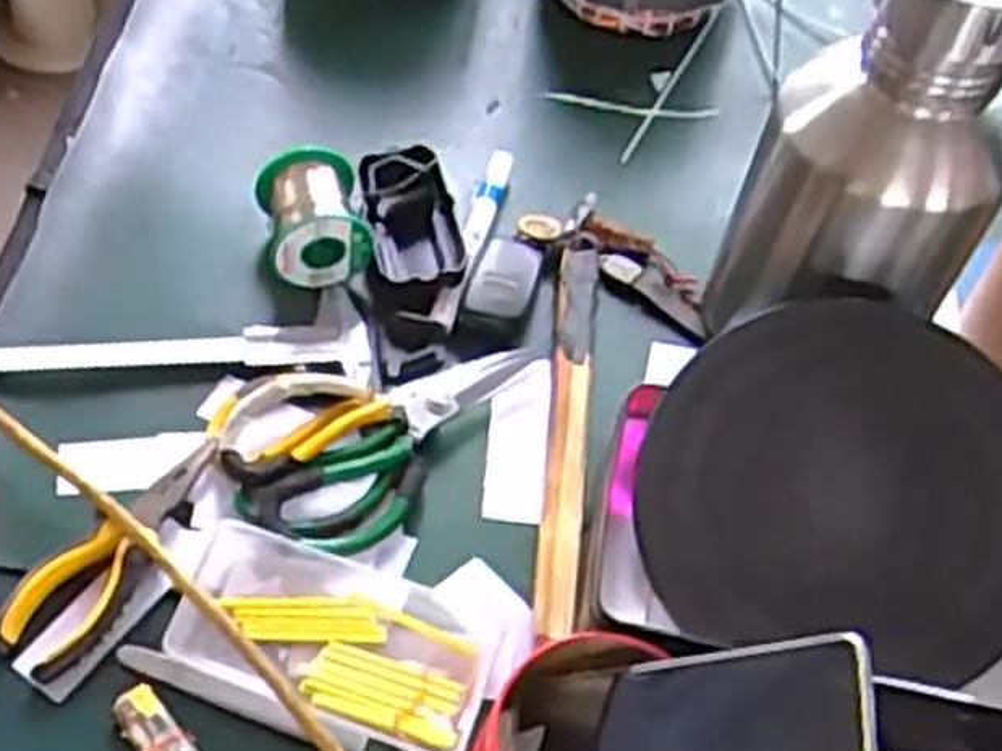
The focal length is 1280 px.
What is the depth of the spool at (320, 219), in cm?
76.3
